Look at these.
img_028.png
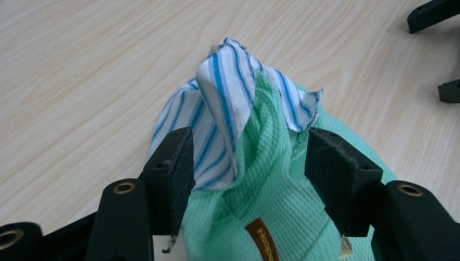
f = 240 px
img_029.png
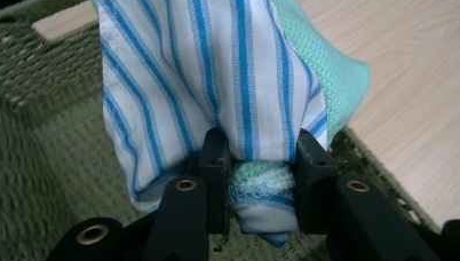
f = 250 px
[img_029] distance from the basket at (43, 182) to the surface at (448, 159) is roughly 47.5 cm
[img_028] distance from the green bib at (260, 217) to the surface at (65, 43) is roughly 23.1 cm
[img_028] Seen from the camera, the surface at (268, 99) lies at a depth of 14.9 cm.
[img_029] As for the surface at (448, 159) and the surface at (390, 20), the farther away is the surface at (390, 20).
